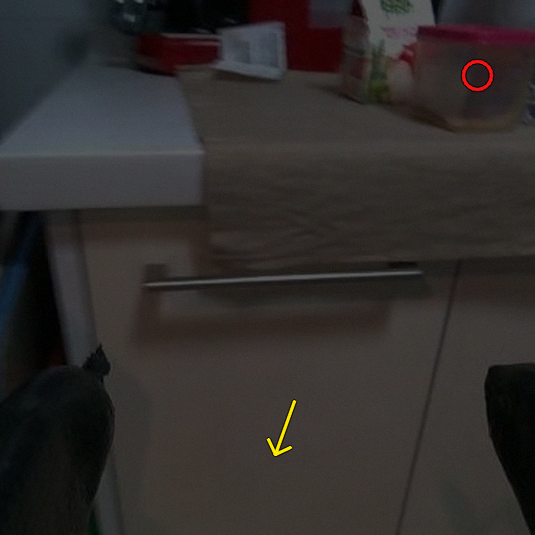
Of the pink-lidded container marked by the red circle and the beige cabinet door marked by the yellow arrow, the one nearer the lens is the pink-lidded container.
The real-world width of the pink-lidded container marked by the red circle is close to 0.086 meters.
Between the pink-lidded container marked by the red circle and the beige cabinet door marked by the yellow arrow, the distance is 0.341 meters.
